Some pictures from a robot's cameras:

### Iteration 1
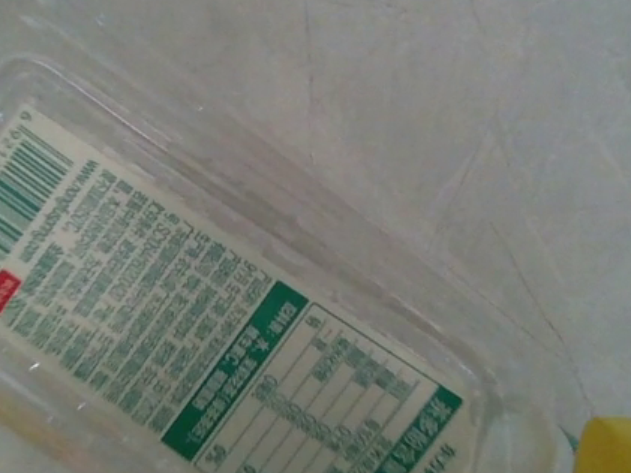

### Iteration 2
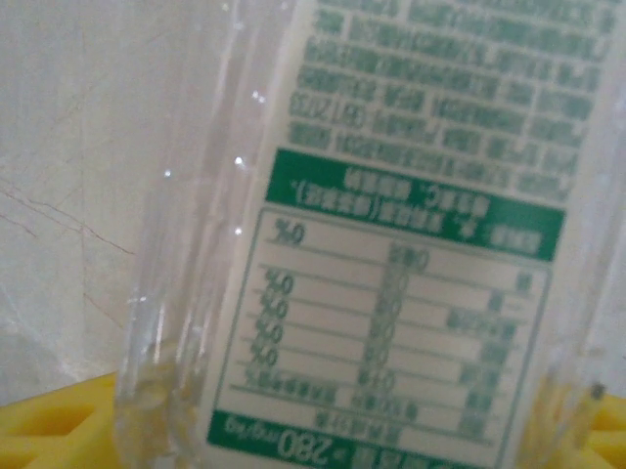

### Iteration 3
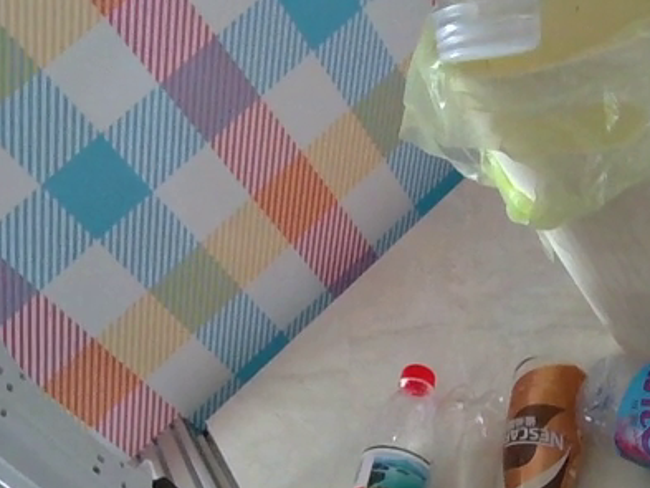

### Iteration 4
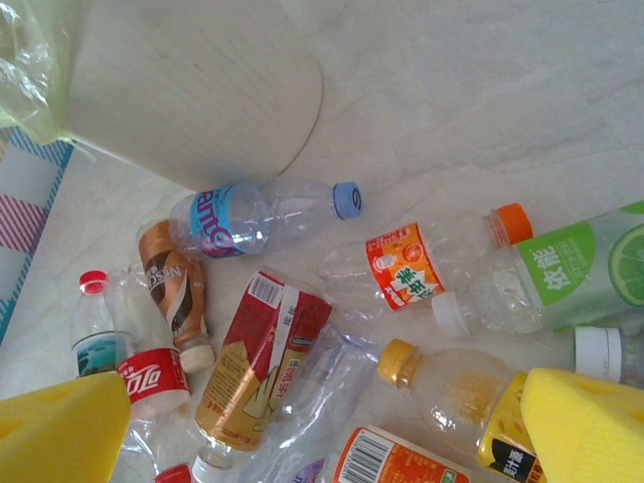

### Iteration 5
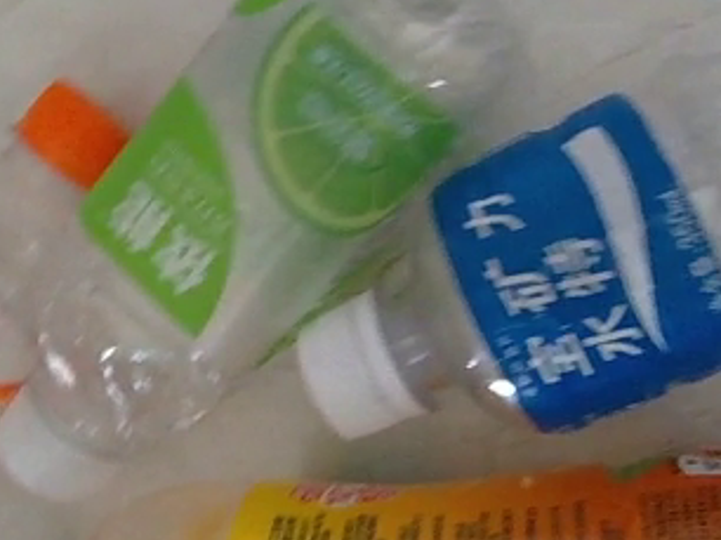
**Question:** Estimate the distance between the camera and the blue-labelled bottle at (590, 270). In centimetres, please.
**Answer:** 17.3 centimetres, roughly.

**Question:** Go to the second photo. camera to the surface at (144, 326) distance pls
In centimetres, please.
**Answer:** The camera is 9.7 centimetres from the surface at (144, 326).

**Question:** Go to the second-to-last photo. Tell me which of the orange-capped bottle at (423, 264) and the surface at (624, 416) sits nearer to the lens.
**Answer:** The nearer one is the surface at (624, 416).

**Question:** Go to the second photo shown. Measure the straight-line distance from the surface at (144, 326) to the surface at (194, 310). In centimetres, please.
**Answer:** Roughly 1.4 centimetres in a straight line.

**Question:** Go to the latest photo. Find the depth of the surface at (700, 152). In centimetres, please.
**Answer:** Its depth is about 21.3 centimetres.

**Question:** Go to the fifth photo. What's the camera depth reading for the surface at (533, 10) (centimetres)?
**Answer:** Somewhere near 23.5 centimetres.

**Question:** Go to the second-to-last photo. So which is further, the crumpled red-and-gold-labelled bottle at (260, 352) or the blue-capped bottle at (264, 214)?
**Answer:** Probably the blue-capped bottle.

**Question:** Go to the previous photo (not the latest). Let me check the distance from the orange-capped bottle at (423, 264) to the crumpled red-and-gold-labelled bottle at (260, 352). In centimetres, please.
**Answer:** 14.1 centimetres or so.

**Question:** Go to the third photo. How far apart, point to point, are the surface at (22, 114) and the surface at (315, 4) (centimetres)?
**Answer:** Around 36.2 centimetres, point to point.

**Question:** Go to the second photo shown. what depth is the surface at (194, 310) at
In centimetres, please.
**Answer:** That's 9.5 centimetres.

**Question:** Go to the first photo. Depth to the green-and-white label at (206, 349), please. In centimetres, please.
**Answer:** Close to 13.6 centimetres.

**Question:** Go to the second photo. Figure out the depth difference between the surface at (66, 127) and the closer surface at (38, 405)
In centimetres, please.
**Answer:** Just about 2.4 centimetres.

